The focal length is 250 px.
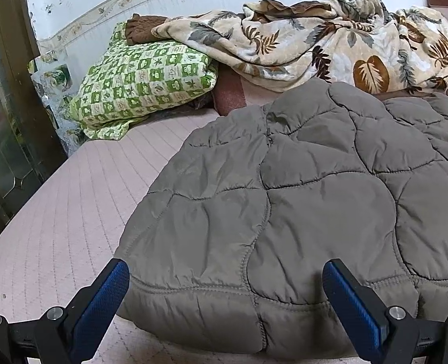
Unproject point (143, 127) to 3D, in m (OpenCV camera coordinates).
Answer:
(-0.253, -0.172, 0.731)

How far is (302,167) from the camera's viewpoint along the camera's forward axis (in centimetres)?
19.7

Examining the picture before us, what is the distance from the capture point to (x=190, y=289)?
14.2cm

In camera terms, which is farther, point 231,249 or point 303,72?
point 303,72

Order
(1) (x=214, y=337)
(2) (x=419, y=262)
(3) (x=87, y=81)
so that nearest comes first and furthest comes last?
(2) (x=419, y=262), (1) (x=214, y=337), (3) (x=87, y=81)

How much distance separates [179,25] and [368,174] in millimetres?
682

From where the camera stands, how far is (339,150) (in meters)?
0.200

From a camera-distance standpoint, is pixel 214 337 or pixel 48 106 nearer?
pixel 214 337

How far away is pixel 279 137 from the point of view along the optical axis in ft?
0.823

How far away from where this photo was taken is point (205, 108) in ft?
2.528

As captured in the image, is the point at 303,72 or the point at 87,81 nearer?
the point at 303,72

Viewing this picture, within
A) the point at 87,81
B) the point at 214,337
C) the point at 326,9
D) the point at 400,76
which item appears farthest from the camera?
the point at 87,81

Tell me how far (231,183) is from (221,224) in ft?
0.169

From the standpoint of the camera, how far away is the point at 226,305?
131 mm

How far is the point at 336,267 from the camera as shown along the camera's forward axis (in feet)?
0.321

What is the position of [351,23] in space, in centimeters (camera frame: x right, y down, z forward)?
(41.6, -53.1, 60.4)

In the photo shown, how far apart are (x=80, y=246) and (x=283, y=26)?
76.9 centimetres

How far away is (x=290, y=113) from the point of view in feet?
0.895

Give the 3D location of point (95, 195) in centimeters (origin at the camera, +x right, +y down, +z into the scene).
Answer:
(-26.3, 2.6, 45.4)

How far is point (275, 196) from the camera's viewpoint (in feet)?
0.609

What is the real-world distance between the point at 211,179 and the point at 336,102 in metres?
0.166

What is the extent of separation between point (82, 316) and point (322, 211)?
0.148 metres

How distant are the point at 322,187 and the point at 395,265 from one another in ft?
0.259
